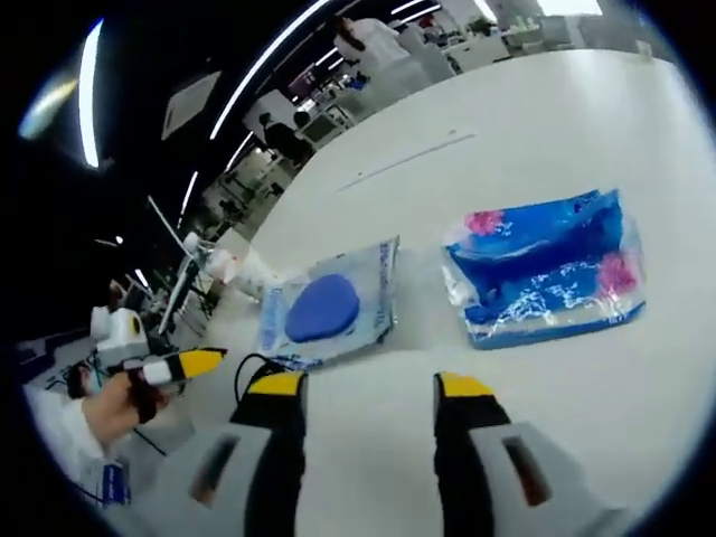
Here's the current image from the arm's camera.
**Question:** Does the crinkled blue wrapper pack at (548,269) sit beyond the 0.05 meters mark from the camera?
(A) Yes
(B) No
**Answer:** A

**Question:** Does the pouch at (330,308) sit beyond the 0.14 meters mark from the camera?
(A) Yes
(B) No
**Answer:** A

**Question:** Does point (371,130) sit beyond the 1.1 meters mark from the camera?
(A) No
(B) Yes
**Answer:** A

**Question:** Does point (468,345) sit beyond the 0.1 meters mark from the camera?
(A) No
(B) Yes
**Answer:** B

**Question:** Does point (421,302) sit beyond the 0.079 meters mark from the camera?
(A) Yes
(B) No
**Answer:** A

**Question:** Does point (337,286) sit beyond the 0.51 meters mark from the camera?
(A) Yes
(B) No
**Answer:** B

